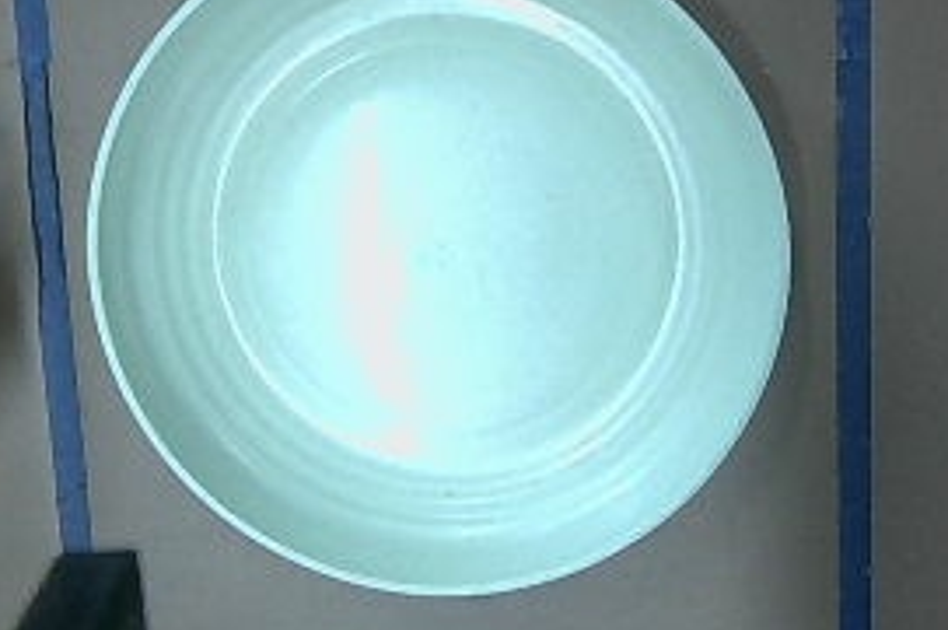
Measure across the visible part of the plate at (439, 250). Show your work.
True size ≈ 19.6 cm
Opposite edges: (89, 248), (788, 248)
Apparent size = 788 - 89 = 699 px
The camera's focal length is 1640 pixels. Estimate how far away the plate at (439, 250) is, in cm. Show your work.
Depth = focal length * true size / apparent size = 1640 * 19.6 / 699 = 46.0 cm
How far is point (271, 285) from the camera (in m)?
0.48
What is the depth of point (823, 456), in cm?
48.5
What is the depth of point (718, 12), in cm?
46.2
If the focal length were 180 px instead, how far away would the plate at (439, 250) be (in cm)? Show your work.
Depth = focal length * true size / apparent size = 180 * 19.6 / 699 = 5.0 cm
